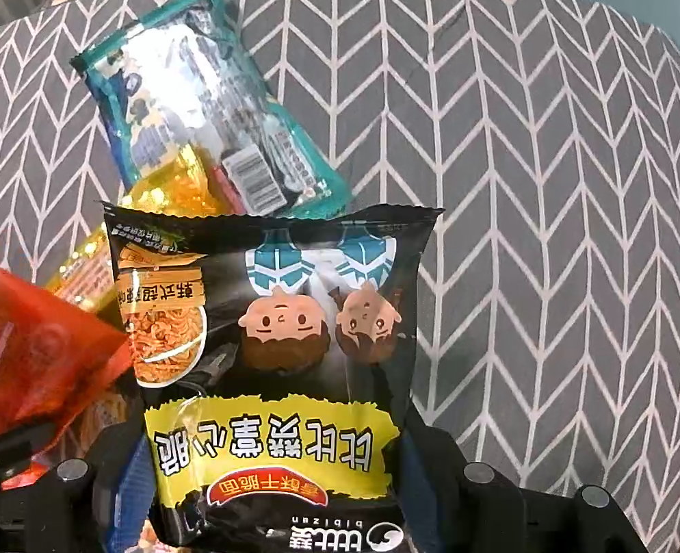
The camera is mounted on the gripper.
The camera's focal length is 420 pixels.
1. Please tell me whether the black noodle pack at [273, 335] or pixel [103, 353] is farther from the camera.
Of the two, the black noodle pack at [273, 335] and pixel [103, 353], the farther is pixel [103, 353].
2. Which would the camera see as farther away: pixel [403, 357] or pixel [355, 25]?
As for pixel [403, 357] and pixel [355, 25], the farther away is pixel [355, 25].
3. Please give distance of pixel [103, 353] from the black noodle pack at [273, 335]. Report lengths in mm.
From pixel [103, 353] to the black noodle pack at [273, 335] it is 97 millimetres.
